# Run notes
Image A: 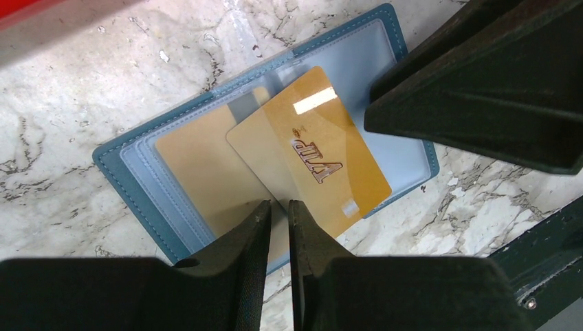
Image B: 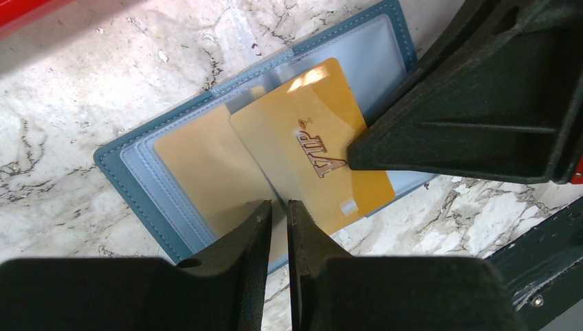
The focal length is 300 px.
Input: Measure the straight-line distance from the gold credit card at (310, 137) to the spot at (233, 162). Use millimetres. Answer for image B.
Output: 38 mm
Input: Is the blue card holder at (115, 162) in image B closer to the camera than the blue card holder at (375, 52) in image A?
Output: yes
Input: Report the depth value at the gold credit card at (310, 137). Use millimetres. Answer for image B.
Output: 143 mm
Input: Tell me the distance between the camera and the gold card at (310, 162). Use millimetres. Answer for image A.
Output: 149 mm
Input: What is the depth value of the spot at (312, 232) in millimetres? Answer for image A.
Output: 99 mm
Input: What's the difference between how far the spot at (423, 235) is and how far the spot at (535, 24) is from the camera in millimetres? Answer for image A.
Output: 120 mm
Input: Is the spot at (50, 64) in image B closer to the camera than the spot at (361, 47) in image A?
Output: yes
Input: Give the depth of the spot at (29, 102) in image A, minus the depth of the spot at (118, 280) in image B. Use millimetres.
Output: 83 mm
